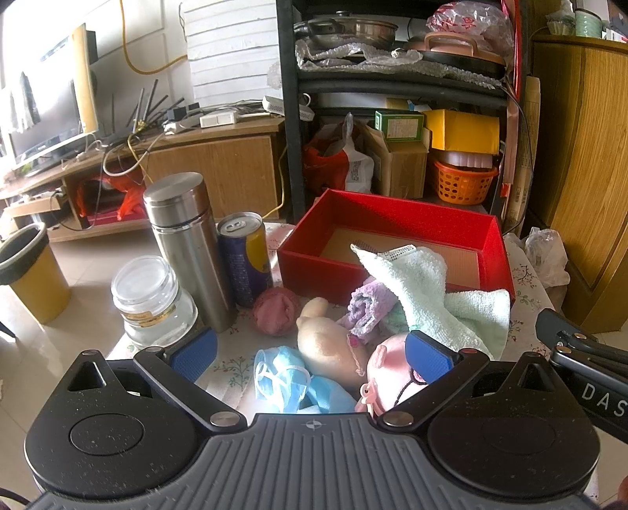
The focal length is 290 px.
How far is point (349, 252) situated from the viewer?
45.1 centimetres

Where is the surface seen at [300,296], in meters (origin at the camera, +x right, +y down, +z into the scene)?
(-0.017, 0.041, 0.386)

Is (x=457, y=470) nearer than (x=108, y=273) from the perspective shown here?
Yes

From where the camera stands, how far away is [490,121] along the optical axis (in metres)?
0.615

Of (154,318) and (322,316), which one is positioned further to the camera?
(322,316)

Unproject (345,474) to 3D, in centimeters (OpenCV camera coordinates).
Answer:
(0.6, 3.9, 4.4)

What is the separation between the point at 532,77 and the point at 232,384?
862 millimetres

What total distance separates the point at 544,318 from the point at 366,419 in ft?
0.424

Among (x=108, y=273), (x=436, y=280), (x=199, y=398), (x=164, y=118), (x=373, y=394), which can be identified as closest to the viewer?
(x=199, y=398)

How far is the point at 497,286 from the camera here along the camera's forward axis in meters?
0.316

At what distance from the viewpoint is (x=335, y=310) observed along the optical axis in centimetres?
36.3

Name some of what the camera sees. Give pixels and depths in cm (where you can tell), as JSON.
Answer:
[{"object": "glass jar", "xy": [151, 302]}, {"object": "flowery counter", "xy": [232, 371], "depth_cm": 29.8}, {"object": "purple cloth", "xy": [367, 308], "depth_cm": 21.6}, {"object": "blue face mask", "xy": [289, 383], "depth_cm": 20.0}, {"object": "red box", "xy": [393, 232], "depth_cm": 47.2}, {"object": "pale green towel", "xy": [428, 298], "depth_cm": 19.6}]

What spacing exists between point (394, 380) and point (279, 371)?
0.092 meters

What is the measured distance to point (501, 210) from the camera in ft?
2.257

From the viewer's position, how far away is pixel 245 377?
0.292 metres

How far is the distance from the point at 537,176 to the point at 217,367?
1064 millimetres

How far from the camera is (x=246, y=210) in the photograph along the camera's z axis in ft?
2.600

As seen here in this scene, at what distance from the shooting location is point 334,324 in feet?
0.827
